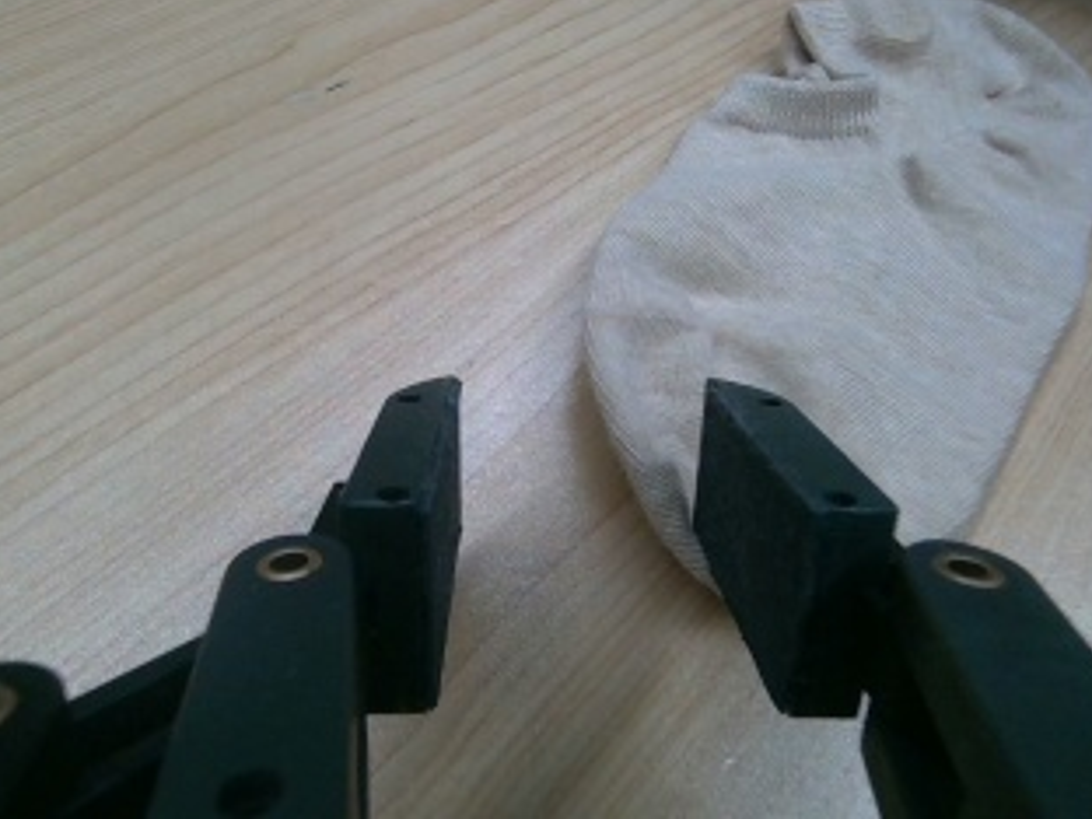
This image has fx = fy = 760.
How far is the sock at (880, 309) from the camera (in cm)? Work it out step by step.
Actual span ≈ 8.2 cm
Edges: (641, 194), (1035, 383)
Apparent span = √((1035 − 641)² + (383 − 194)²) = 437 px
Depth = focal length × actual span ÷ apparent span = 760 × 8.2 ÷ 437 = 14.3 cm
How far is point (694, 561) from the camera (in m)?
0.113
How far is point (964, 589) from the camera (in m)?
0.064
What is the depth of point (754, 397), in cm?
9.3
